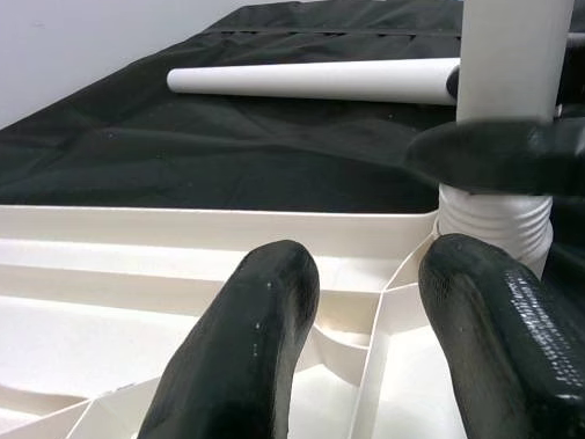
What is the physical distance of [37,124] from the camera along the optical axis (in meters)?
0.453

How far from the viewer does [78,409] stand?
0.175 metres

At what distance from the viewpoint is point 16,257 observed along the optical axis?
28.4 centimetres

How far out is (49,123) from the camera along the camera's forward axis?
0.452 m

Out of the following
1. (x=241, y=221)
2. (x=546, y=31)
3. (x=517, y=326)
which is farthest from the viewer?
(x=241, y=221)

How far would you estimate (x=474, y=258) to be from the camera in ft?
0.249

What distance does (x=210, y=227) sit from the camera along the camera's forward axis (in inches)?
9.87

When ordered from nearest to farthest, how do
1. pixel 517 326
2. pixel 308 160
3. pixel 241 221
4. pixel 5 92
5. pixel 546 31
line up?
pixel 517 326, pixel 546 31, pixel 241 221, pixel 308 160, pixel 5 92

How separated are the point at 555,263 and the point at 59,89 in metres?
0.494

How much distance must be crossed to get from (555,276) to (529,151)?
0.087 meters

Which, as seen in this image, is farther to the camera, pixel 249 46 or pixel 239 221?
pixel 249 46

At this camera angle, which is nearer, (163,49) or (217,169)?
(217,169)

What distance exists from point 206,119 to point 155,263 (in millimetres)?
189

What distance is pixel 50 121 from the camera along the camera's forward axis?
1.490 ft

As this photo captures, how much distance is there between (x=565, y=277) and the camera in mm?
209

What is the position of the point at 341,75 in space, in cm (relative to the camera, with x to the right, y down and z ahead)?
(4.1, -11.8, 38.9)

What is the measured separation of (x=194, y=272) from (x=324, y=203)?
3.58 inches

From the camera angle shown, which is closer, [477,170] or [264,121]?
[477,170]

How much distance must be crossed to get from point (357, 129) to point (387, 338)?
0.683ft

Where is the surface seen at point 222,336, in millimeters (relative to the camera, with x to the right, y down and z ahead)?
(-9, 16, 64)

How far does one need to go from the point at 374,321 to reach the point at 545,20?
119 mm

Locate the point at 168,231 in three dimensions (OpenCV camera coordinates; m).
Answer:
(-0.066, 0.006, 0.260)

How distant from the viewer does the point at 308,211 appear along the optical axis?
28.5 centimetres
